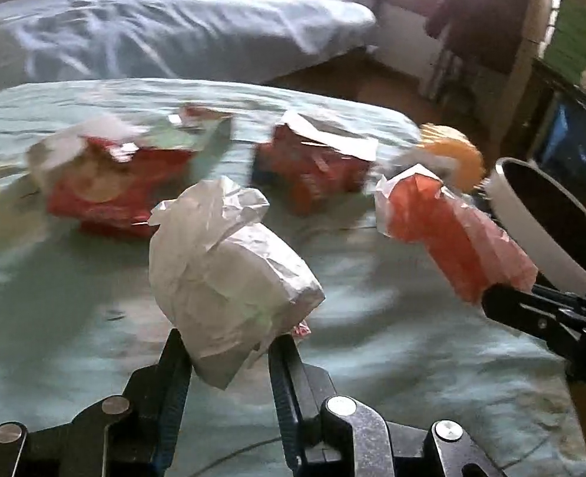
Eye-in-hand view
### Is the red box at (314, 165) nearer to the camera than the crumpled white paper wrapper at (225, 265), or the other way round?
The crumpled white paper wrapper.

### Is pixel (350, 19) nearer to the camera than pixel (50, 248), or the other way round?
Pixel (50, 248).

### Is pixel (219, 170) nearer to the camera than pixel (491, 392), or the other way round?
Pixel (491, 392).

